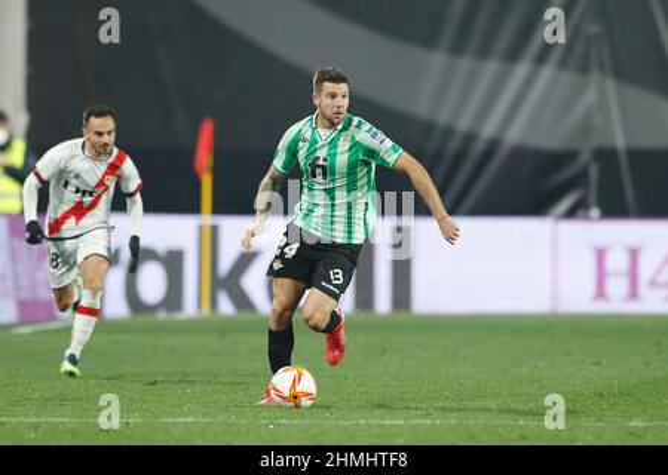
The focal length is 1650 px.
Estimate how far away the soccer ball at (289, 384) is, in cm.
973.4
